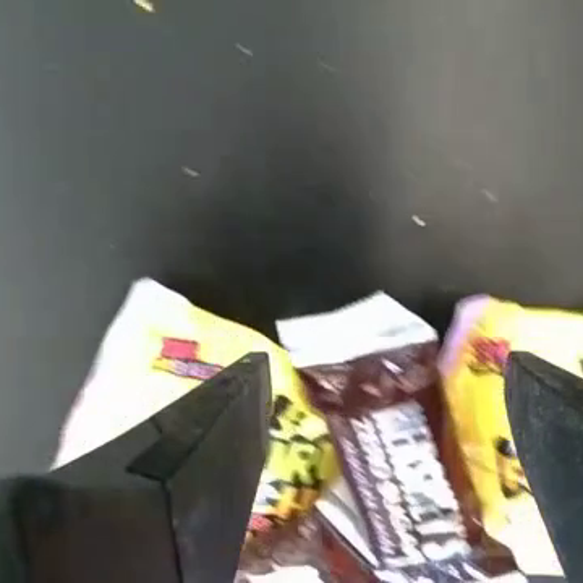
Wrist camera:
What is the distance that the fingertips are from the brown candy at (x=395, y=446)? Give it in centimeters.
About 2.0 cm from the brown candy at (x=395, y=446).
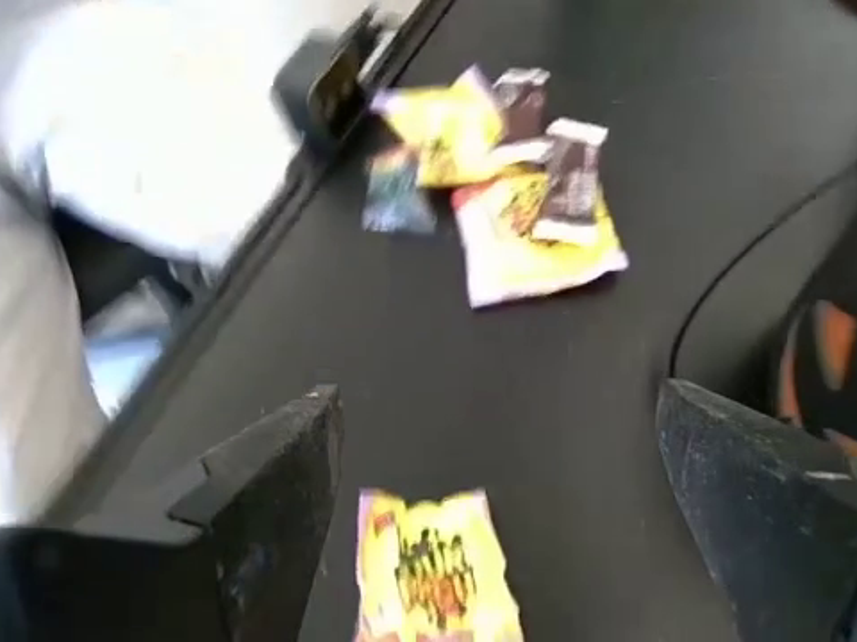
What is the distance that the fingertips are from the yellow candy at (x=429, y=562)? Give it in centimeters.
About 15.4 cm from the yellow candy at (x=429, y=562).
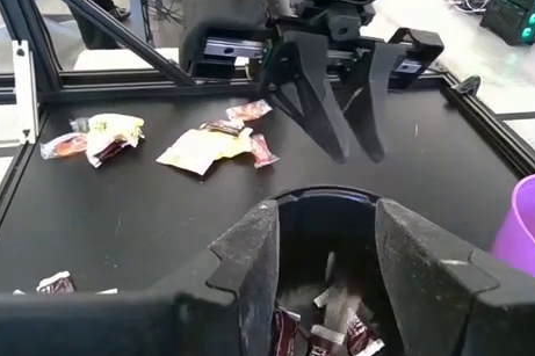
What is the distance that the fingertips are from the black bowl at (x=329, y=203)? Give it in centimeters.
About 24.1 cm from the black bowl at (x=329, y=203).
